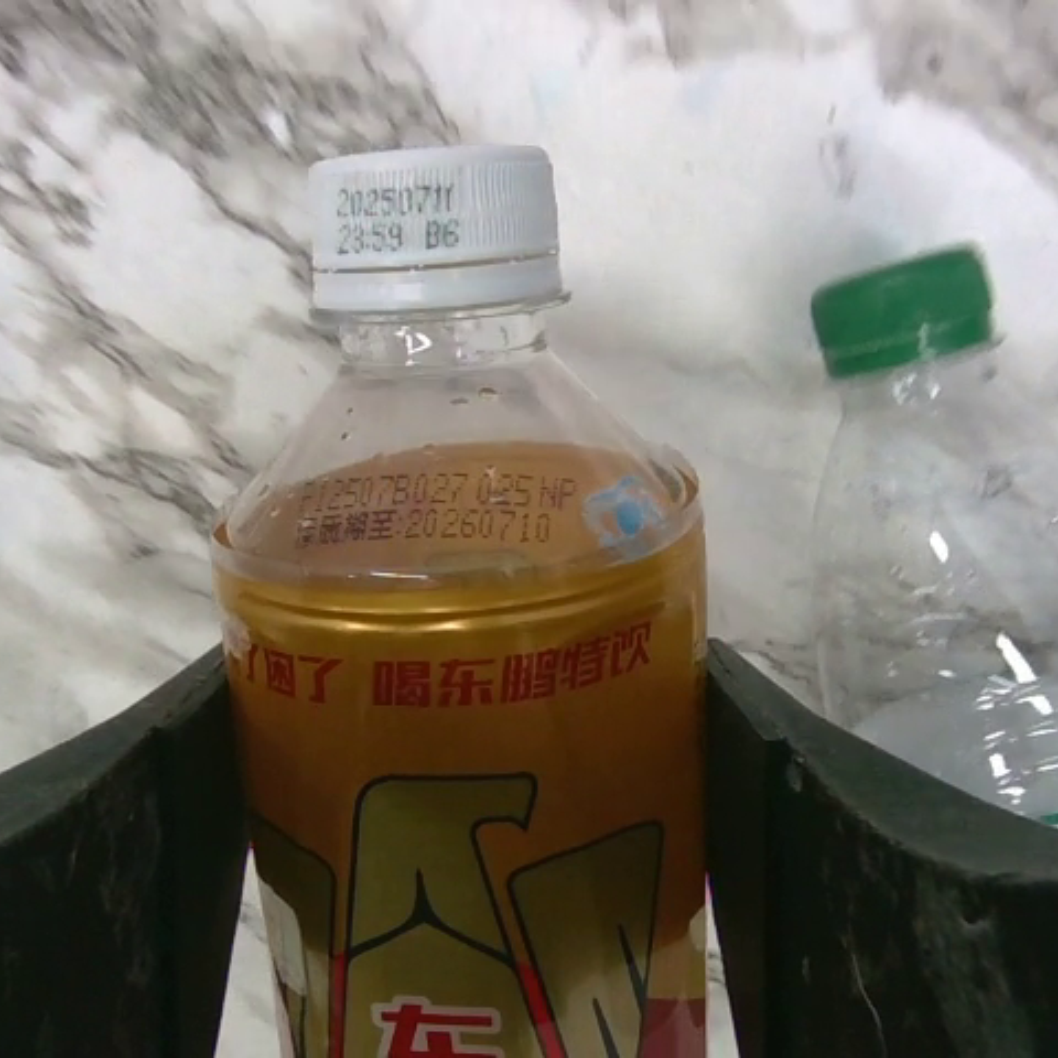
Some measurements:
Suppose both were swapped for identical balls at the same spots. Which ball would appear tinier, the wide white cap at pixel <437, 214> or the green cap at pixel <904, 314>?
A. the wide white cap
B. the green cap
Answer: B. the green cap
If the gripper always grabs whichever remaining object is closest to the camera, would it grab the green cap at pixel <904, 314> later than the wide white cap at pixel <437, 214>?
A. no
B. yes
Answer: B. yes
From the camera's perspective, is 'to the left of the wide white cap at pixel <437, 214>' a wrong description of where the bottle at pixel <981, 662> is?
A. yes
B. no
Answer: A. yes
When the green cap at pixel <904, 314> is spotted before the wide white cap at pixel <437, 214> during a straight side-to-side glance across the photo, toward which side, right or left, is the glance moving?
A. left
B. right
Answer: A. left
